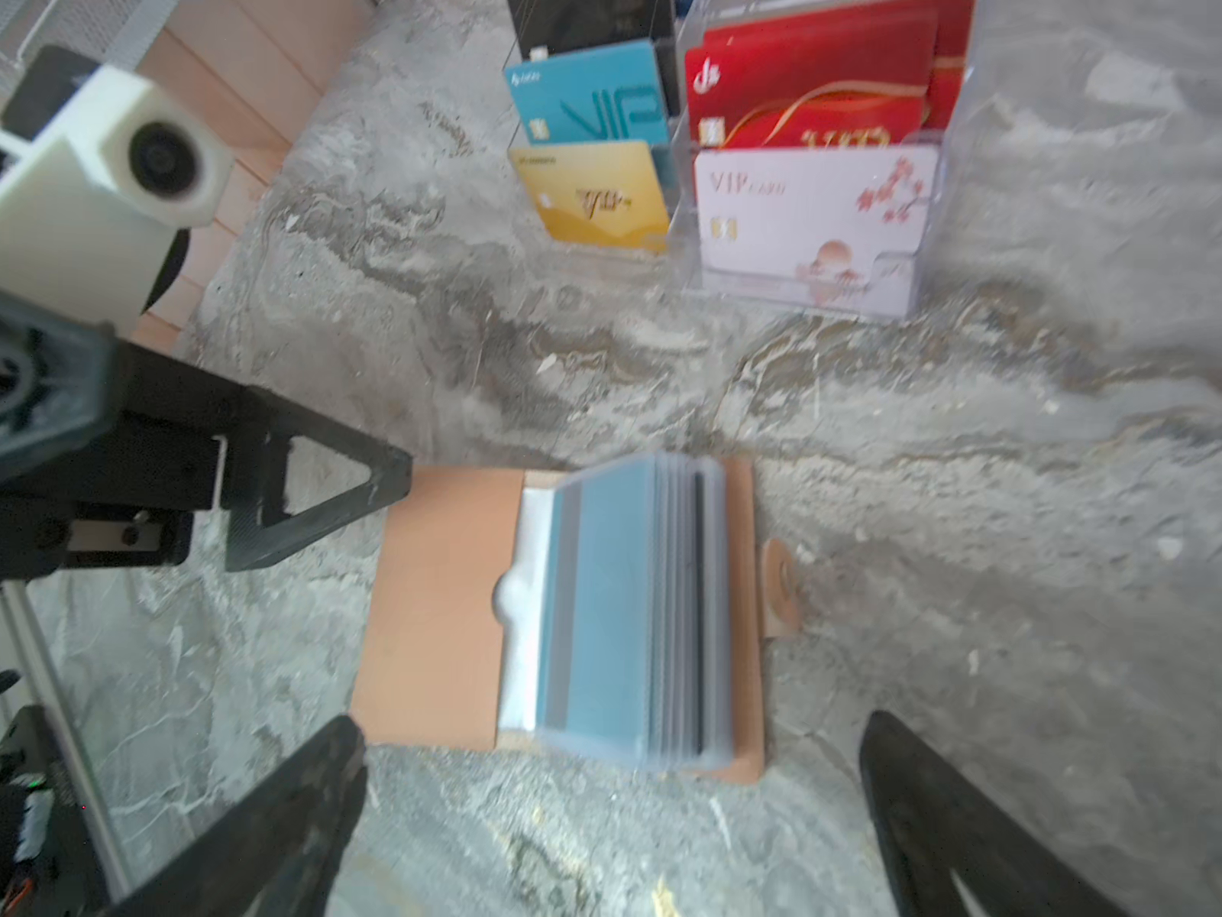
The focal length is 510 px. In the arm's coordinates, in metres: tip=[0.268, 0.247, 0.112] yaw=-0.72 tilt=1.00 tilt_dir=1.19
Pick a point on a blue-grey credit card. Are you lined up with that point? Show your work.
Blue-grey credit card: pixel (600, 605)
Going straight down, the gripper lands at: (725, 728)
Error right in the image ≈ -0.037 m
Error up in the image ≈ 0.036 m
Image right, in the arm's axes = (cos(yaw), sin(yaw)) = (cos(-0.72), sin(-0.72)) = (0.752, -0.659)
Image up, in the arm's axes = (-sin(yaw), cos(yaw)) = (0.659, 0.752)
Move = error right · image right + error up · image up = -0.037 · (0.752, -0.659) + 0.036 · (0.659, 0.752) = (-0.004, 0.051) m
New position = tip + move = (0.268, 0.247) + (-0.004, 0.051) = (0.264, 0.298) m
Length of the move = √((-0.004)² + 0.051²) = 0.051 m
Lined up (within 0.02 m)? 0.051 ≥ 0.02, so no
